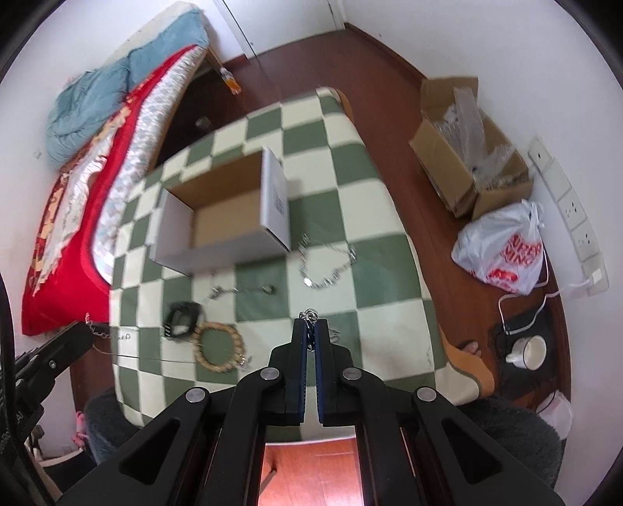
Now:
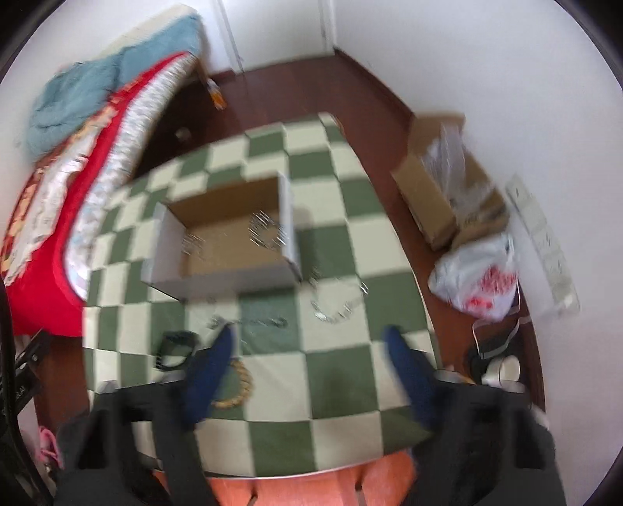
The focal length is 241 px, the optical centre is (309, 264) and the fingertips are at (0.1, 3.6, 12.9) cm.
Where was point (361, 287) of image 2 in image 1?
[349, 253]
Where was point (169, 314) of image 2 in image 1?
[179, 288]
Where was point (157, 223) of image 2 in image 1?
[163, 207]
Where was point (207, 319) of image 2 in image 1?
[209, 290]
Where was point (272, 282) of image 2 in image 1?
[261, 251]
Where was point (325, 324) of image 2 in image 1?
[312, 290]
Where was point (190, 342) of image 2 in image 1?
[193, 312]
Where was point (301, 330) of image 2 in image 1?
[290, 297]
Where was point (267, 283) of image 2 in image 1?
[257, 252]
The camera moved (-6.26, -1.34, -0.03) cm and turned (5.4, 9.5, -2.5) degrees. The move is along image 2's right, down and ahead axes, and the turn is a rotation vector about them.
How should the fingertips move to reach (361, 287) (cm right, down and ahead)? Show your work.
Same point in image 1: (349, 253)
Lens distortion: small
Corrected for the turn = (349, 253) rotated by (-5.4, -9.5, 2.5) degrees = (309, 277)
Disparity in x = 309 - 361 = -52 px
Pixels from centre = 309 - 309 = 0 px
Depth = (focal length * move right - pixels from centre * move ahead) / disparity = (241 * (-6.26) - 0 * (-0.03)) / (-52) = (-1508.66 - 0) / (-52) = -1508.66 / (-52) = 29.0 cm
Right of the camera = (x - centre x) * depth / focal length = (361 - 309) * 29.0 / 241 = 6.3 cm
Down from the camera = (y - centre y) * depth / focal length = (287 - 264) * 29.0 / 241 = 2.8 cm
From the fingertips = (right, down, depth) - fingertips = (6.3, 2.8, 29.0) - (0.1, 3.6, 12.9) = (6.2, -0.8, 16.1) cm
Between the fingers? no
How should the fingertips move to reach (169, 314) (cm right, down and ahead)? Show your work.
Same point in image 1: (179, 288)
Lens distortion: large, but it mostly cancels out here
Corrected for the turn = (179, 288) rotated by (-5.4, -9.5, 2.5) degrees = (118, 308)
Disparity in x = 118 - 169 = -51 px
Pixels from centre = 118 - 309 = -191 px
Depth = (focal length * move right - pixels from centre * move ahead) / disparity = (241 * (-6.26) - (-191) * (-0.03)) / (-51) = (-1508.66 - 5.73) / (-51) = -1514.39 / (-51) = 29.7 cm
Right of the camera ~ -20.0 cm
Down from the camera ~ 7.1 cm
From the fingertips = (right, down, depth) - fingertips = (-20.0, 7.1, 29.7) - (0.1, 3.6, 12.9) = (-20.1, 3.5, 16.8) cm
Between the fingers? no
